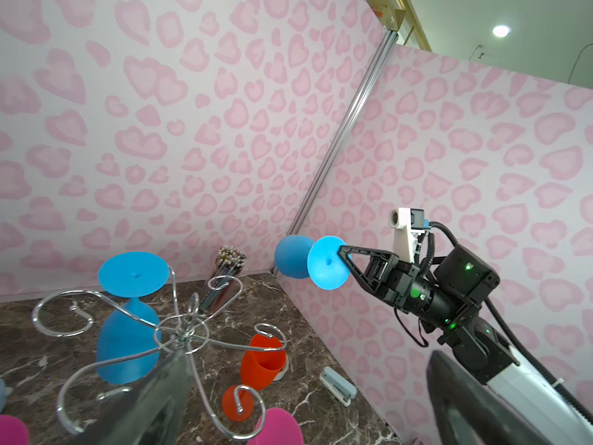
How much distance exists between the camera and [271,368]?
0.555m

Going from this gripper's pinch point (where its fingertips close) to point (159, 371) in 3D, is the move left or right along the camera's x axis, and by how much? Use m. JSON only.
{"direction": "left", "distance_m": 0.047}

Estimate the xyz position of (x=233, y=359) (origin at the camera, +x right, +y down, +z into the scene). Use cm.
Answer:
(-16.4, 33.6, 66.0)

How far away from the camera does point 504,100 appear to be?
2.104 feet

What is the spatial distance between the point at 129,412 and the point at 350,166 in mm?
929

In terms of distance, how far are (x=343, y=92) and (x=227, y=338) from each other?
825 mm

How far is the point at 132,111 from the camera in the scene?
0.536 metres

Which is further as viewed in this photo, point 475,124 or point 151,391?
point 475,124

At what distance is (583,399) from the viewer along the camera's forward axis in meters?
0.518

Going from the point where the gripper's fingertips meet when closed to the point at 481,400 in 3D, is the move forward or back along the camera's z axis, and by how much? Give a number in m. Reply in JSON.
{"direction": "back", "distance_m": 0.029}

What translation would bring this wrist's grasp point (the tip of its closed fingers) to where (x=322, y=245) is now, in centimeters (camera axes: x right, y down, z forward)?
(3.6, -1.8, 27.8)

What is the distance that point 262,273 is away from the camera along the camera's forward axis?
3.499 feet

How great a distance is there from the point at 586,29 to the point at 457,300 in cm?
280.1

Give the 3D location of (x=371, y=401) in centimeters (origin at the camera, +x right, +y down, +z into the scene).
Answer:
(25.0, 55.2, 81.6)

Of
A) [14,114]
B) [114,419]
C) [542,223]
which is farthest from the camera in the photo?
[542,223]

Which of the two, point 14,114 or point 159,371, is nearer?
point 159,371

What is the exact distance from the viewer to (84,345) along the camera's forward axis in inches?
21.09

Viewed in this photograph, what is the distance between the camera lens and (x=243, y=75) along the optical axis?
2.089 ft

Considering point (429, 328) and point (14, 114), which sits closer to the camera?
point (429, 328)

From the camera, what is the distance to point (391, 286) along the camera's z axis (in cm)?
35.4

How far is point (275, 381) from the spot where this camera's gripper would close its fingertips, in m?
0.666

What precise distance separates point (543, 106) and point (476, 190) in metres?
0.228

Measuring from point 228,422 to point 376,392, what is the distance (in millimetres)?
511

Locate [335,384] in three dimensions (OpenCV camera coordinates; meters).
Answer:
(0.112, 0.432, 0.707)

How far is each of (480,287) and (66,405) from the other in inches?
27.79

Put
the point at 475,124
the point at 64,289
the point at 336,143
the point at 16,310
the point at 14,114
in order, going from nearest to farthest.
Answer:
the point at 14,114, the point at 16,310, the point at 64,289, the point at 475,124, the point at 336,143

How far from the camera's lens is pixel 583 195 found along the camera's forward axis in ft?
1.770
